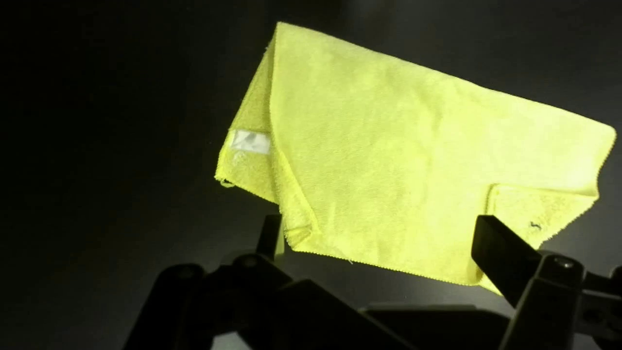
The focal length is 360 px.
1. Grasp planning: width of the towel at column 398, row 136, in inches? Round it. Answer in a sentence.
Width-wise, the towel at column 398, row 136 comes in at 7 inches.
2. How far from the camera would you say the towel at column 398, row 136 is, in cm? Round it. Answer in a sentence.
The towel at column 398, row 136 sits 33 centimeters from the camera.
